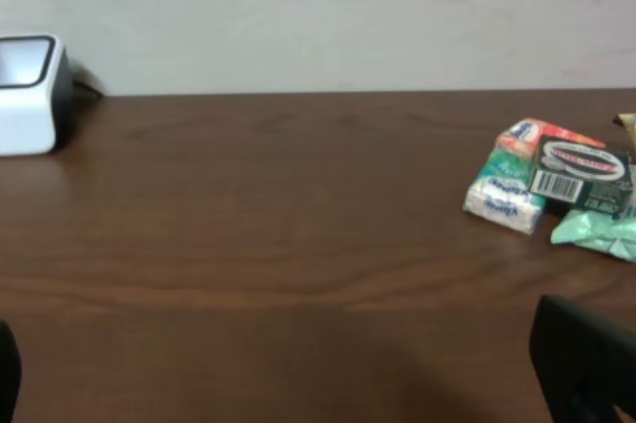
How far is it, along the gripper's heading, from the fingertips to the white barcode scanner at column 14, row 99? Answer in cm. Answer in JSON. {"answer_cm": 37.5}
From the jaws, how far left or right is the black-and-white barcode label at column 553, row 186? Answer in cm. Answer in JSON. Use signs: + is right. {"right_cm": 21.4}
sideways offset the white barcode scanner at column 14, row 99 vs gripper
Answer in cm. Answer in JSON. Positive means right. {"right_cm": -23.0}
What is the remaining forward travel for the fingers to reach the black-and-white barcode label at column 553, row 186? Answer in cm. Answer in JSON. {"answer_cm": 26.1}
